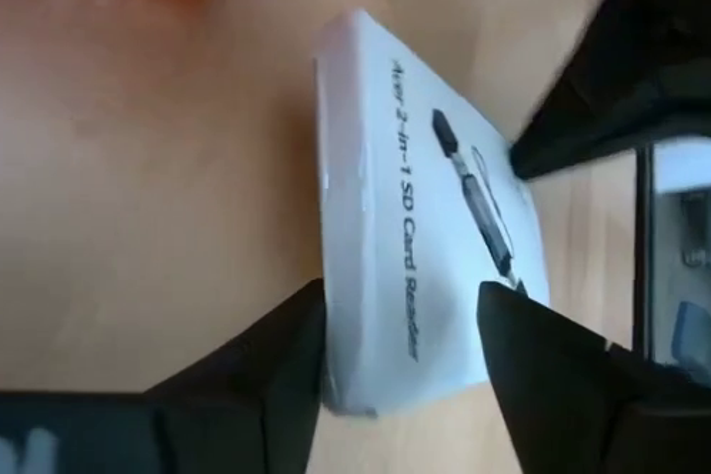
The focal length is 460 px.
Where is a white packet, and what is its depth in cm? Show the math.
Location: (417, 176)
Edges: (429, 68), (438, 397)
Apparent span = √((438 - 429)² + (397 - 68)²) = 329 px
Physical span ≈ 8.6 cm
Depth = focal length · physical span / apparent span = 460 · 8.6 / 329 = 12.0 cm
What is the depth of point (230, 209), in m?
0.107
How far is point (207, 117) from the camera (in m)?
0.107
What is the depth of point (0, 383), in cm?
7.4
